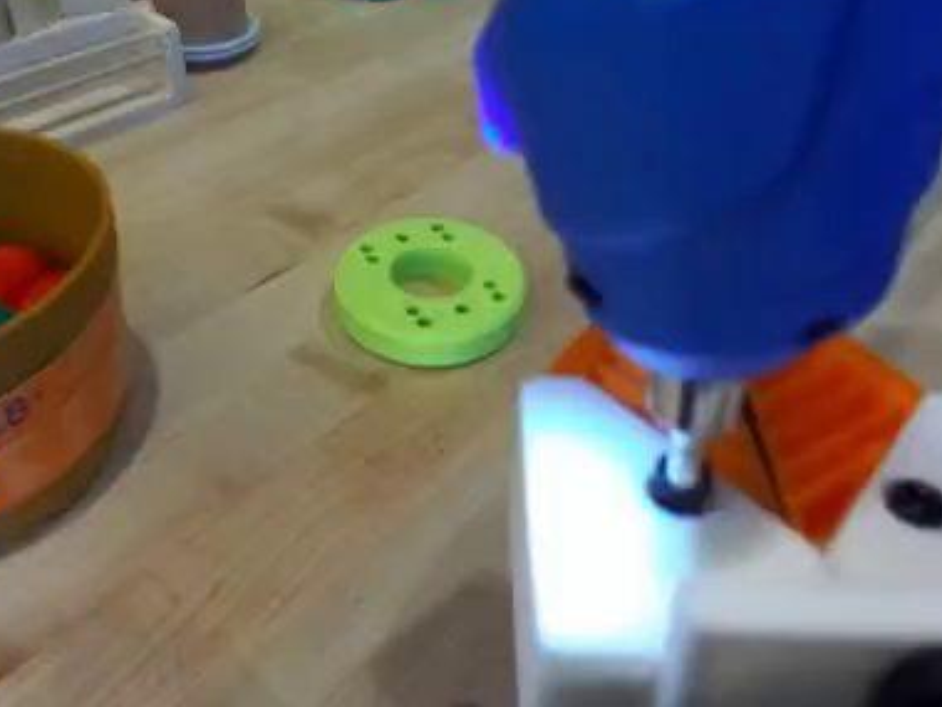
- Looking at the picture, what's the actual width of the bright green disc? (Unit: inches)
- Maybe 3.3 in.
